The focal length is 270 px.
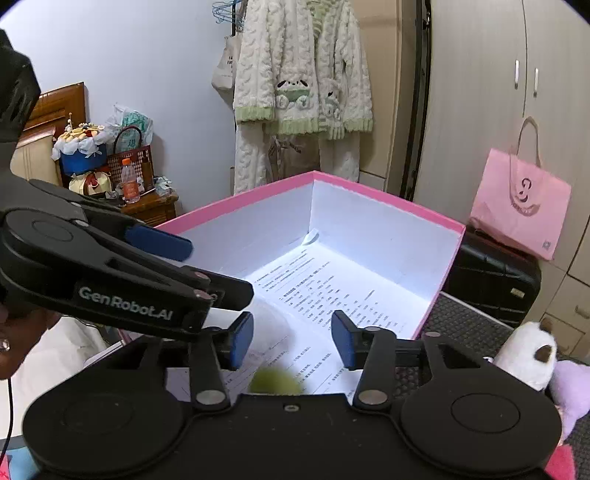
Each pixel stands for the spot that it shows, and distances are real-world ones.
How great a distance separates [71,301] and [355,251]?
13.07 inches

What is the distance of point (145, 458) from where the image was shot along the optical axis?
34mm

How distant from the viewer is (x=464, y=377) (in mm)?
55

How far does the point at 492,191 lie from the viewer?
2.175 feet

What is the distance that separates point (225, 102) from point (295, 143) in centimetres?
45.0

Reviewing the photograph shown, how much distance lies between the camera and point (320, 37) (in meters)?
0.750

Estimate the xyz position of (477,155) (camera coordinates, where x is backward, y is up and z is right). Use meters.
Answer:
(-0.733, 0.344, 0.634)

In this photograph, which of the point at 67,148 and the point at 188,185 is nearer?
the point at 67,148

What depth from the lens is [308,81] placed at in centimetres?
78.8

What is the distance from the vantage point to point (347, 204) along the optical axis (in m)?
0.336

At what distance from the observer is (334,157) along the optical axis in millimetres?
1145

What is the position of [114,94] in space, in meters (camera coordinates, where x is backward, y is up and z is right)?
(-0.892, 0.735, -0.804)

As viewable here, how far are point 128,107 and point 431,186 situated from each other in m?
1.338

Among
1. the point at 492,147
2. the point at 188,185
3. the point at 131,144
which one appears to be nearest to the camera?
the point at 492,147

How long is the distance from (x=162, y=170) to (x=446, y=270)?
136.1 centimetres

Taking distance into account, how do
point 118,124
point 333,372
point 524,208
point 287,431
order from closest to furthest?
point 287,431 → point 333,372 → point 524,208 → point 118,124

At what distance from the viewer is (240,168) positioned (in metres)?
0.930

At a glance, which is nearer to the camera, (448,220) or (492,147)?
(448,220)

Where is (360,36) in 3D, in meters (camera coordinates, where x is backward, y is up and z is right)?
(-0.792, 0.860, 0.271)

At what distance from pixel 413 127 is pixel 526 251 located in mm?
517

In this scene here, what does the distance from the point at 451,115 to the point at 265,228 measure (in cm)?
84.3

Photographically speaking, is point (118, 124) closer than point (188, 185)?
Yes

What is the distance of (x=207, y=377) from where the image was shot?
0.065m
